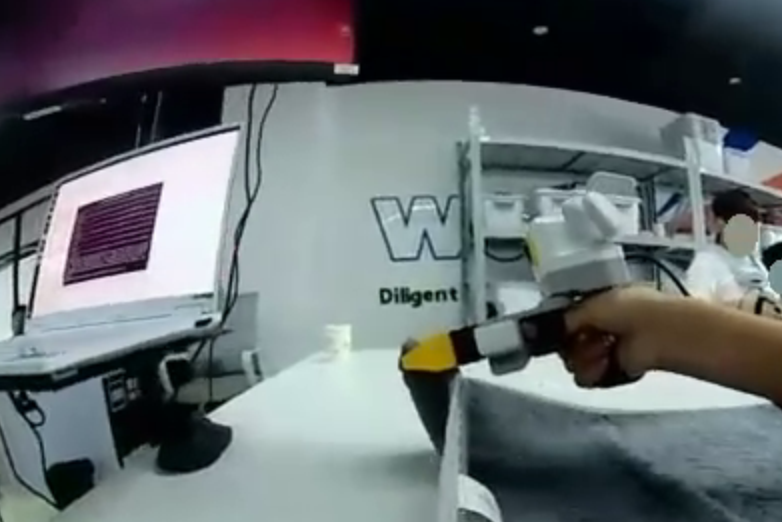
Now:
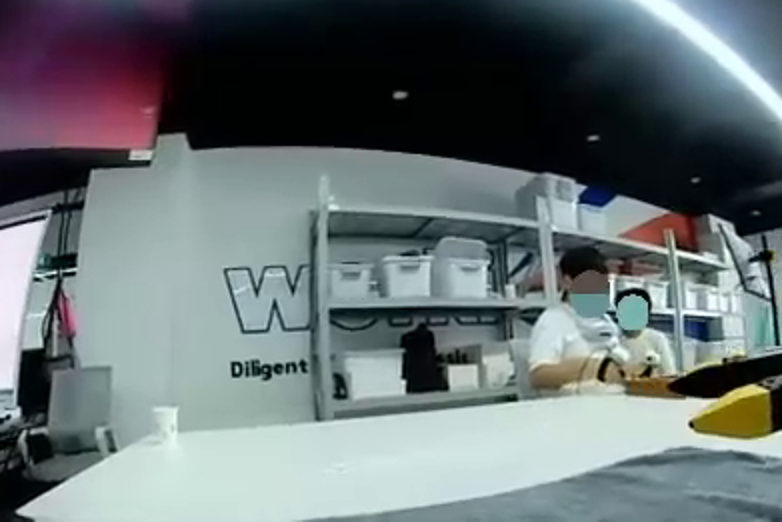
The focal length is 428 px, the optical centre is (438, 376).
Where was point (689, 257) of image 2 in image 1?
out of view
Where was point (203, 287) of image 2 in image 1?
[350, 216]
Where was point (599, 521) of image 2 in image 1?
out of view
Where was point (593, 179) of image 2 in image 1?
[735, 122]
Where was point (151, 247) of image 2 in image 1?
[295, 178]
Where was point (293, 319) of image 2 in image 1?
[443, 248]
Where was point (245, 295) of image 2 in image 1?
[393, 224]
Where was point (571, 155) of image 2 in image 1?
[711, 98]
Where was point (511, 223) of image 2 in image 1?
[660, 161]
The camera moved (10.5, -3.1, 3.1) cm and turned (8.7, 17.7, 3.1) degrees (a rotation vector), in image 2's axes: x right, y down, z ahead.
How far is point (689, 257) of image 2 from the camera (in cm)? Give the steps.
In image 1: out of view, so can't triangulate
Depth by eye ≈ 353.6 cm
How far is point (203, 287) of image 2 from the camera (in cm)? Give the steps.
In image 1: (350, 216)
Lens distortion: too large to triangulate
Depth by eye ≈ 246.5 cm
